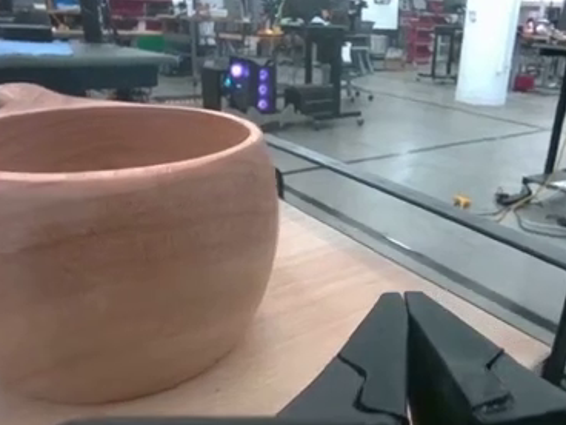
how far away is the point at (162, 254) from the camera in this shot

around 115 millimetres

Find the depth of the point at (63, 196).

around 107 millimetres

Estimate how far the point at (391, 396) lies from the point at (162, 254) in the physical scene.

around 69 millimetres

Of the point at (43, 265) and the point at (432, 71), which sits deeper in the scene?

the point at (432, 71)

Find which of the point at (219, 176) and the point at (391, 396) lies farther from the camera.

the point at (219, 176)

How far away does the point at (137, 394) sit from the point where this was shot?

around 134 millimetres

